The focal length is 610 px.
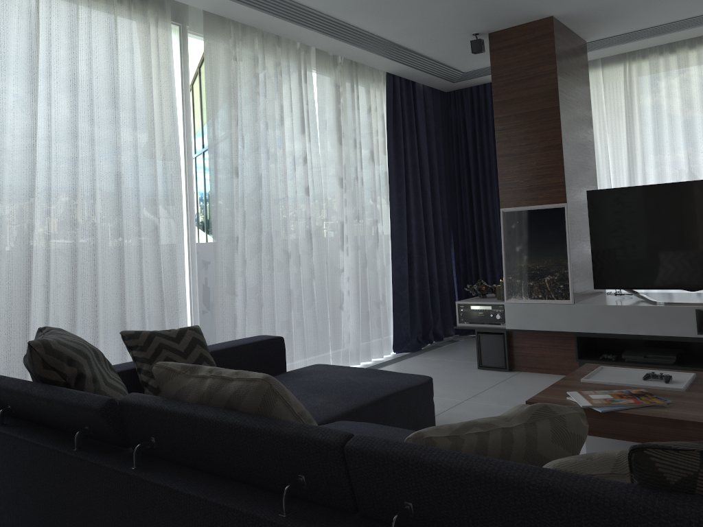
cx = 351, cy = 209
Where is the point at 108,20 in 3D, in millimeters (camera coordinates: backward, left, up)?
(-3436, 1375, 1068)

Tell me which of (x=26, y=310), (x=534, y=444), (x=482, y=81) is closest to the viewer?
(x=534, y=444)

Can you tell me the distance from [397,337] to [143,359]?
10.3 ft

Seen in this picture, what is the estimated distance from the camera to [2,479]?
2021mm

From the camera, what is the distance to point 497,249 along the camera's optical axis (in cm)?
609

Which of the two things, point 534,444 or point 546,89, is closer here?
point 534,444

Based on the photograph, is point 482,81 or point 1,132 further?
point 482,81

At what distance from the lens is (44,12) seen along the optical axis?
3.19 meters

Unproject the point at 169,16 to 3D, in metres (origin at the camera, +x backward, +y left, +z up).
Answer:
(-3.83, 1.15, 1.22)

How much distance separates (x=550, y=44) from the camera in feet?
14.2

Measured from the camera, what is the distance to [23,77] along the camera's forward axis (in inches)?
120

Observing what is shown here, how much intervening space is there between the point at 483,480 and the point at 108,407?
3.75ft

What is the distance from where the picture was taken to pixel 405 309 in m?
5.52

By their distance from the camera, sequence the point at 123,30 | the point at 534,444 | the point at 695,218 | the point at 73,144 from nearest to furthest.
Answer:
1. the point at 534,444
2. the point at 73,144
3. the point at 123,30
4. the point at 695,218

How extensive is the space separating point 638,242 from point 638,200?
0.28 metres

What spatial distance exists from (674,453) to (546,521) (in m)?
0.23

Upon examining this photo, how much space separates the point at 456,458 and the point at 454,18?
12.2ft

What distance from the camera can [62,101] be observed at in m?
3.24

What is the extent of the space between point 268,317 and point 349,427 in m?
1.98

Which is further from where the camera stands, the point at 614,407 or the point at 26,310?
the point at 26,310

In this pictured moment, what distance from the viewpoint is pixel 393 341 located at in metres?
5.44

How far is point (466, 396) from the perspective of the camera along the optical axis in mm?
3826

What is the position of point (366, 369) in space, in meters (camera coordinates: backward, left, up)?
(-3.37, -0.08, -0.89)
